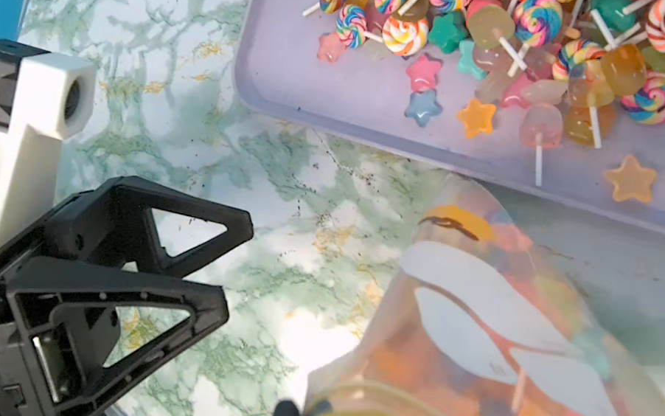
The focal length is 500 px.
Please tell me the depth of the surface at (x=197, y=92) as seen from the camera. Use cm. 39.3 centimetres
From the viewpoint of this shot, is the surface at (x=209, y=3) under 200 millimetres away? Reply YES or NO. NO
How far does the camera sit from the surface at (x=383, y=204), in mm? 315 millimetres
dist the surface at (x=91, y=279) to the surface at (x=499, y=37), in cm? 22.5 centimetres
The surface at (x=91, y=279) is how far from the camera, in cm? 19.7 centimetres
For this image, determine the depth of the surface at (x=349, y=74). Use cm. 32.9 centimetres
